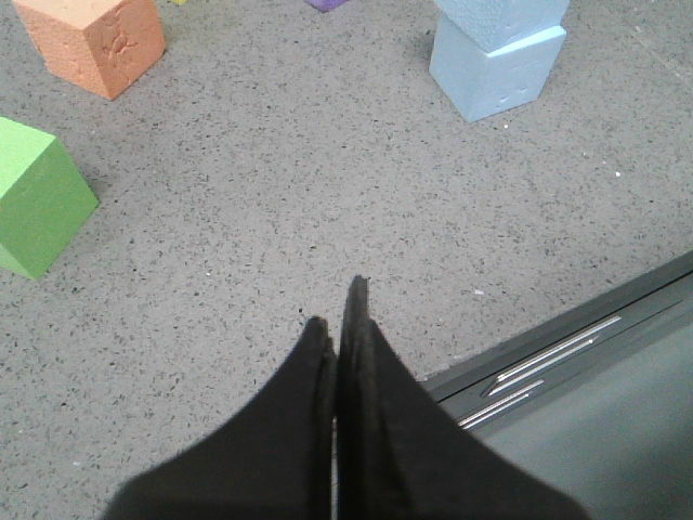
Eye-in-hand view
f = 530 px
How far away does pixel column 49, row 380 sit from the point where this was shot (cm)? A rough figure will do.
28 cm or so.
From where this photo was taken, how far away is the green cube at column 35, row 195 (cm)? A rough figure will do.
The depth is 28 cm.
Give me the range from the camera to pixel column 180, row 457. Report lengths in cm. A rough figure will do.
It's 6 cm away.
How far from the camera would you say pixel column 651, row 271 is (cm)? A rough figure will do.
Roughly 33 cm from the viewpoint.
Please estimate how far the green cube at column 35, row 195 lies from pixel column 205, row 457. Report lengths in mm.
It comes to 268 mm.
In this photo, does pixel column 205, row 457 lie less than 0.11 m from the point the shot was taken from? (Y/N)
Y.
